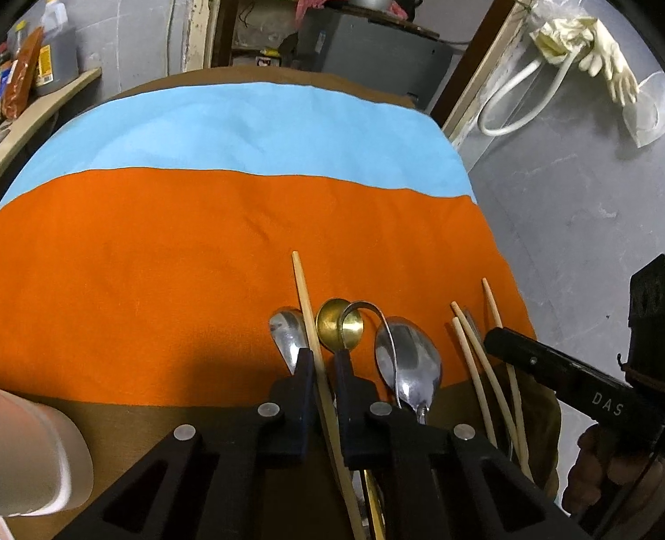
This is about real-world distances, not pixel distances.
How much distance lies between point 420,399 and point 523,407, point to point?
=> That's roughly 99mm.
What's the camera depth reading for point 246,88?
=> Somewhere near 228mm.
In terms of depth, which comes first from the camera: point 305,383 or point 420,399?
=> Going with point 305,383.
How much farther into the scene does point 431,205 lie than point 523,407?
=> Roughly 82mm farther from the camera.
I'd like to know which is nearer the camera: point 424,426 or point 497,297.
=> Point 424,426 is in front.
